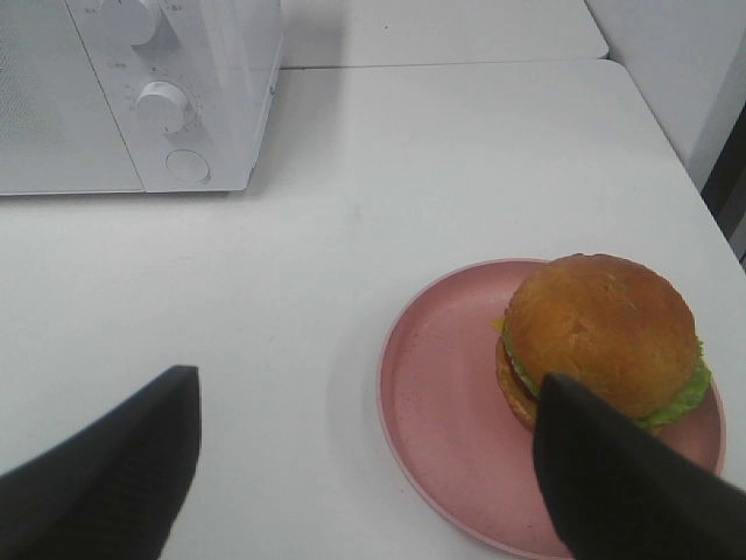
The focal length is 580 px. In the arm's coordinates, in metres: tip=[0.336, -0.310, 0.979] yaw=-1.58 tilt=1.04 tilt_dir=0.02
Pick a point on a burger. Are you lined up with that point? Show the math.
Burger: pixel (600, 338)
Where the gripper would land if lowered straight down: below the picture
Offset right in the picture ~ 0.111 m
Offset up in the picture ~ 0.099 m
Picture right, in the arm's axes = (cos(yaw), sin(yaw)) = (cos(-1.58), sin(-1.58)) = (-0.009, -1.000)
Picture up, in the arm's axes = (-sin(yaw), cos(yaw)) = (1.000, -0.009)
Move = offset right * picture right + offset up * picture up = 0.111 * (-0.009, -1.000) + 0.099 * (1.000, -0.009) = (0.098, -0.112) m
Goal = tip + move = (0.336, -0.310) + (0.098, -0.112) = (0.434, -0.422) m
Distance to move = sqrt(0.098**2 + (-0.112)**2) = 0.149 m
Lined up (within 0.02 m)? 0.149 >= 0.02, so no
